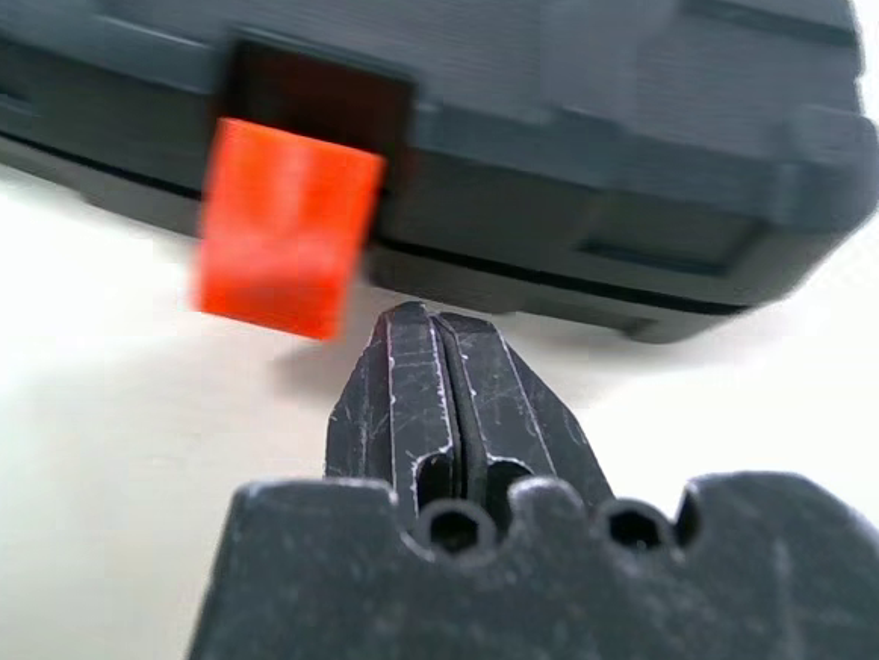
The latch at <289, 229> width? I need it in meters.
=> Close to 0.026 meters.
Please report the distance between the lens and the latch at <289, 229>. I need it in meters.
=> 0.096 meters, roughly.
